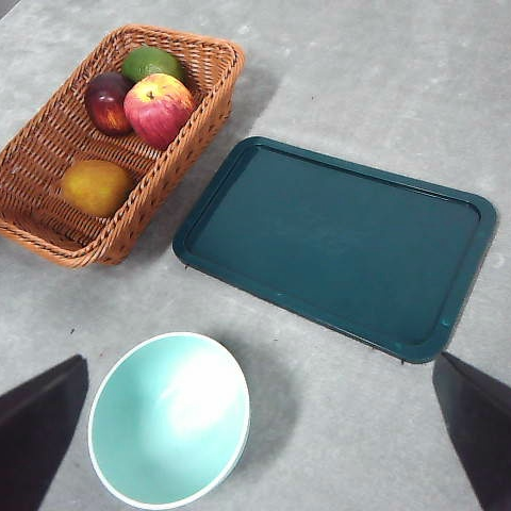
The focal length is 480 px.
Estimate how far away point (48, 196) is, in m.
0.549
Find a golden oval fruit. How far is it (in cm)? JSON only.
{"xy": [95, 186], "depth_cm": 48.1}
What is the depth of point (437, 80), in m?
0.507
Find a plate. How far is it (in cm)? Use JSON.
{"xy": [338, 240], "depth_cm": 43.8}
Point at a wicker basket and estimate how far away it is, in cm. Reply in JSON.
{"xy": [30, 208], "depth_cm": 54.1}
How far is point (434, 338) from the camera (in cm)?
37.2
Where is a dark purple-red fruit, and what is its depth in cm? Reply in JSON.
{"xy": [105, 101], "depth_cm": 51.8}
